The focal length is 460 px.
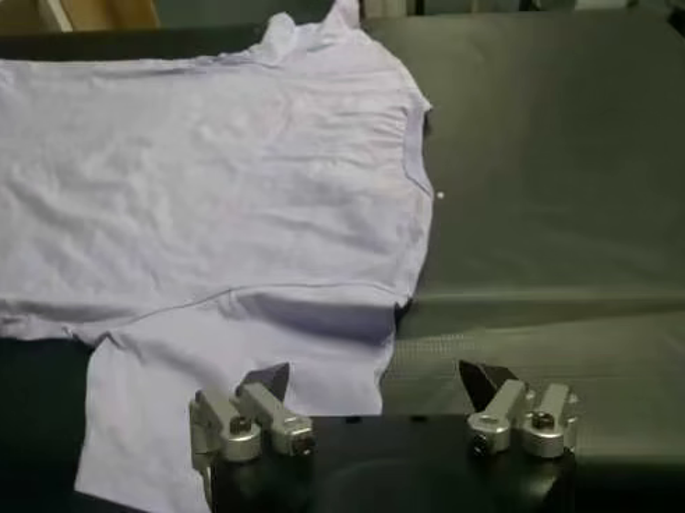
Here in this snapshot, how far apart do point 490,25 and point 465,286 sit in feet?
1.418

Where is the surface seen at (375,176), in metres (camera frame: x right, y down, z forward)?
(0.029, -0.068, 0.393)

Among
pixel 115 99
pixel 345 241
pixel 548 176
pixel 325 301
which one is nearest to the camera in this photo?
pixel 325 301

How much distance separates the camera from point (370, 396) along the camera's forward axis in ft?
0.843

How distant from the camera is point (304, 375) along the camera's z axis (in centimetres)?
26.8

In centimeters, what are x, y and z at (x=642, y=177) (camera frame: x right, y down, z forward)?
(24.3, -6.4, 36.3)

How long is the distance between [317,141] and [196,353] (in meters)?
0.238

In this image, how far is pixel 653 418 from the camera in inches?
9.25

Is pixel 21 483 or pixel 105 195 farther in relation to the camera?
pixel 105 195

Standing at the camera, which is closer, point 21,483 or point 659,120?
point 21,483

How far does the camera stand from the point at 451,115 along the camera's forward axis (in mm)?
451

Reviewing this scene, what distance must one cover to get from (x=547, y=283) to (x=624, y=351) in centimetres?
6.1

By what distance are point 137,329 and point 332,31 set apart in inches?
18.87

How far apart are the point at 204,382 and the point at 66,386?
0.088m

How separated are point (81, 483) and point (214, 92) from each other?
1.355ft

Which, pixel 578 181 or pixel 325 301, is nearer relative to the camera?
pixel 325 301

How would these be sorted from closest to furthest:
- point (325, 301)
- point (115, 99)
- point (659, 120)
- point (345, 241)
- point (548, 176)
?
point (325, 301), point (345, 241), point (548, 176), point (659, 120), point (115, 99)

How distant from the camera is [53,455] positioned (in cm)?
25.4

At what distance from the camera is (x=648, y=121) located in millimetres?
414

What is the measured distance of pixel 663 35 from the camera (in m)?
0.524

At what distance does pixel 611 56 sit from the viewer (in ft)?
1.647

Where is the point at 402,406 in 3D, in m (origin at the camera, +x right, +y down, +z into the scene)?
(0.034, 0.084, 0.254)

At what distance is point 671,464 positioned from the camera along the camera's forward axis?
221 millimetres
